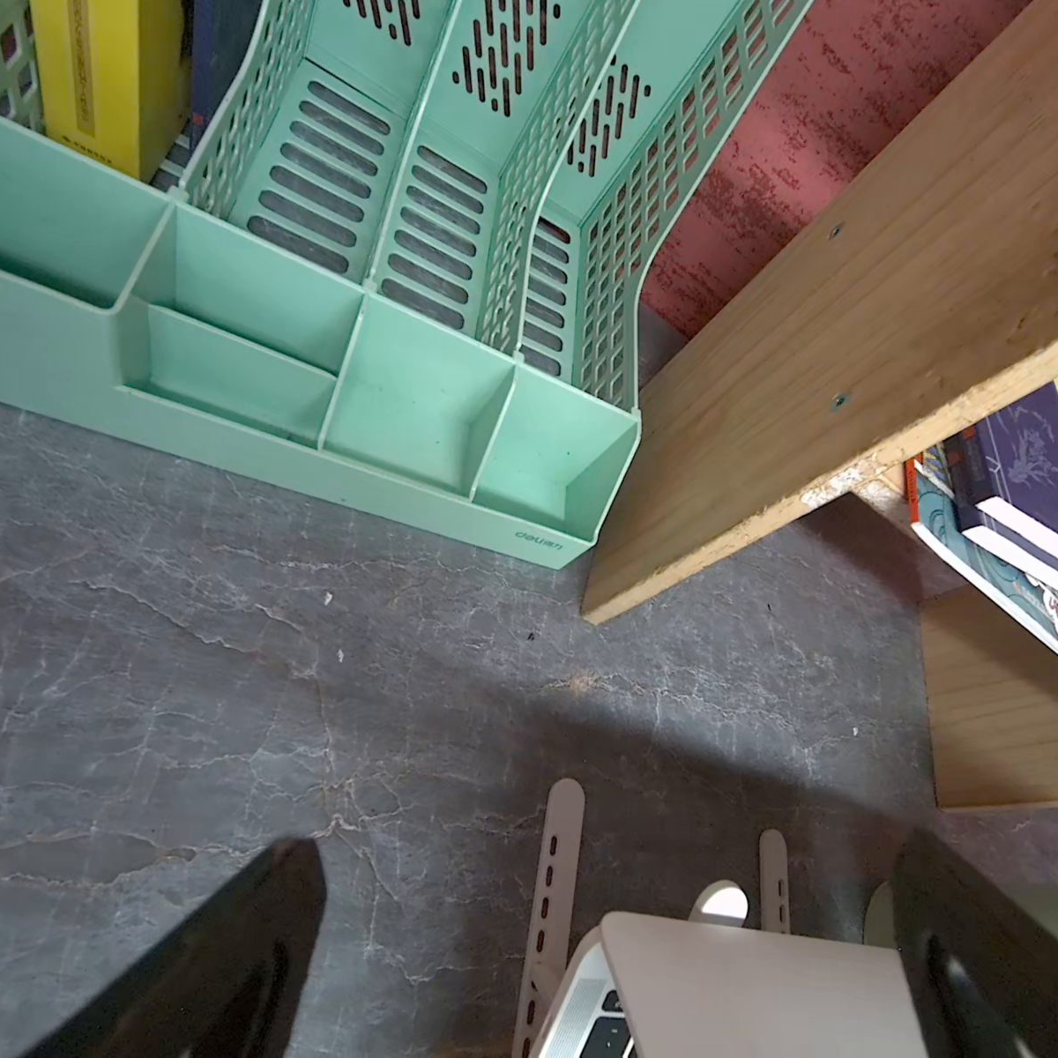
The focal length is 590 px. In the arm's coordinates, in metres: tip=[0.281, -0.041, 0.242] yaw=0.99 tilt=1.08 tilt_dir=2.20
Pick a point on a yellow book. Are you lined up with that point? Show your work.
Yellow book: pixel (113, 49)
Going straight down, the gripper lands at: (316, 868)
Offset right in the image ≈ -0.167 m
Offset up in the image ≈ 0.300 m
Image right, in the arm's axes = (cos(yaw), sin(yaw)) = (cos(0.99), sin(0.99)) = (0.549, 0.836)
Image up, in the arm's axes = (-sin(yaw), cos(yaw)) = (-0.836, 0.549)
Move = offset right * image right + offset up * image up = -0.167 * (0.549, 0.836) + 0.300 * (-0.836, 0.549) = (-0.342, 0.025) m
New position = tip + move = (0.281, -0.041) + (-0.342, 0.025) = (-0.061, -0.016) m
Length of the move = sqrt((-0.342)^2 + 0.025^2) = 0.343 m
Lined up (within 0.02 m)? 0.343 >= 0.02, so no
